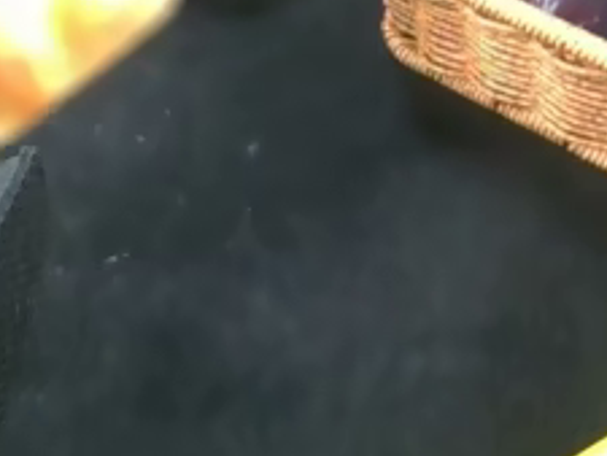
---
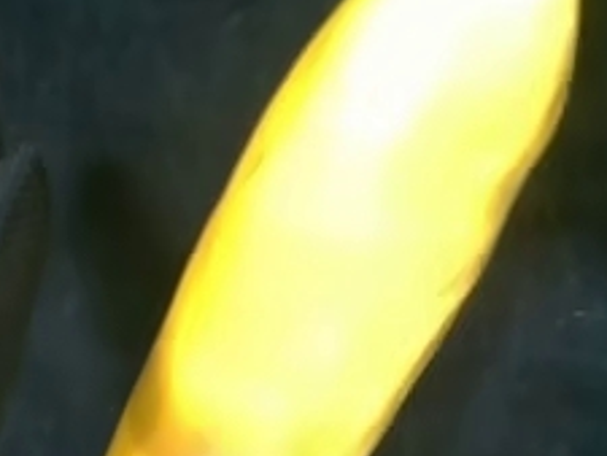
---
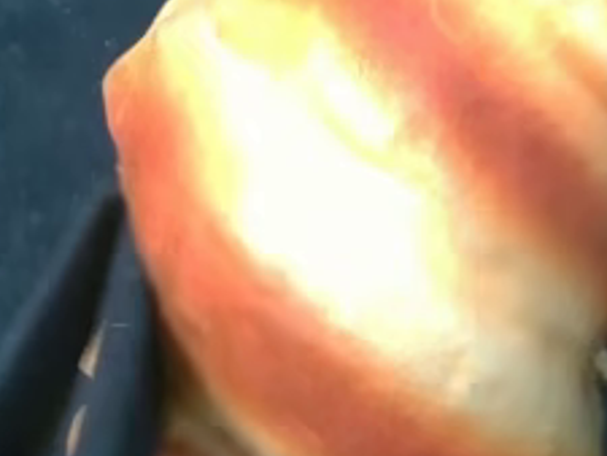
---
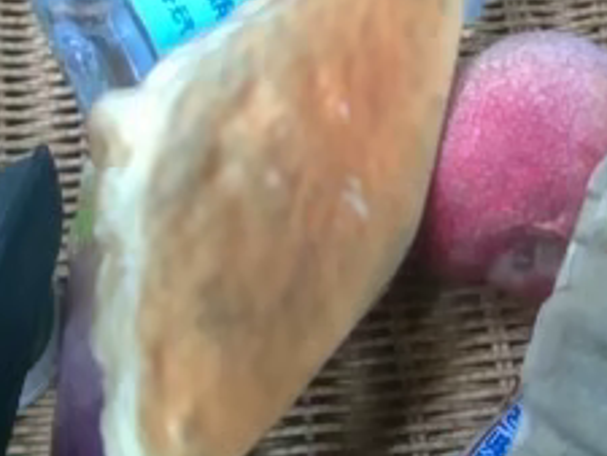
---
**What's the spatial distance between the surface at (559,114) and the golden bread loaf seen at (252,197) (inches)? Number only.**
3.1

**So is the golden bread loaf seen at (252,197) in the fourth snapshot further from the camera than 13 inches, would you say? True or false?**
false

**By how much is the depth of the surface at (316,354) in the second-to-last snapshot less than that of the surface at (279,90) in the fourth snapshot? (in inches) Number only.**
3.7

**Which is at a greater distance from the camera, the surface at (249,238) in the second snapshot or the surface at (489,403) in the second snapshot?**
surface at (489,403) in the second snapshot

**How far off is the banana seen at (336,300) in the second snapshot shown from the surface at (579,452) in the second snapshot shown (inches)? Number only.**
2.8

